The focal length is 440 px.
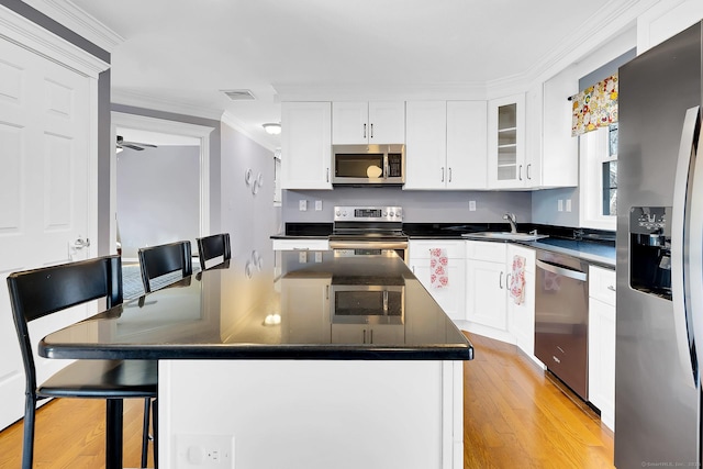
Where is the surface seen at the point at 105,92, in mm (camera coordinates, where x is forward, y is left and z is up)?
(3035, 1702, 982)

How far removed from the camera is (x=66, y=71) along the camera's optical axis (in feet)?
8.64

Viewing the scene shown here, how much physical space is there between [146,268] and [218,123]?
13.1 feet

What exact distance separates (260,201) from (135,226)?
8.99ft

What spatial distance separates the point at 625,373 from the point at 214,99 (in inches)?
171

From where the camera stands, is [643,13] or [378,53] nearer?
[643,13]

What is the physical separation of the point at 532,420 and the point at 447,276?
1.70 meters

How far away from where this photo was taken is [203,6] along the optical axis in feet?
8.61

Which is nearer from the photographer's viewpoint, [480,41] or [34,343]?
[34,343]

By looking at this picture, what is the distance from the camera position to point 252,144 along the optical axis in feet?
22.1

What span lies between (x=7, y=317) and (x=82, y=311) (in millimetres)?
595

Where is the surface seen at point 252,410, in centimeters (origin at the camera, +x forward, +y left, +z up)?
(79, 18, -32)

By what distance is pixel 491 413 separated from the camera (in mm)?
2334

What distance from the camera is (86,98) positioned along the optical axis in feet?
9.22

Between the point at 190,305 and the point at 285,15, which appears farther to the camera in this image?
the point at 285,15

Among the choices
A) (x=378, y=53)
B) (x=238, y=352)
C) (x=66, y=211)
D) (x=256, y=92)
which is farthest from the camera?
(x=256, y=92)

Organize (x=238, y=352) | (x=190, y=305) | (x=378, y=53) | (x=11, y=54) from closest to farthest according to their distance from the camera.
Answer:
(x=238, y=352) → (x=190, y=305) → (x=11, y=54) → (x=378, y=53)

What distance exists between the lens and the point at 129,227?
8.36 meters

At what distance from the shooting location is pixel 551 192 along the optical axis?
155 inches

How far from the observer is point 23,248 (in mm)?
2326

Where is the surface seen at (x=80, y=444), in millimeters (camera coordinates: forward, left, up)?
(2037, 1260, -976)

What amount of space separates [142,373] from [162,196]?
7920 millimetres

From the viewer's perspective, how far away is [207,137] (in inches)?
201
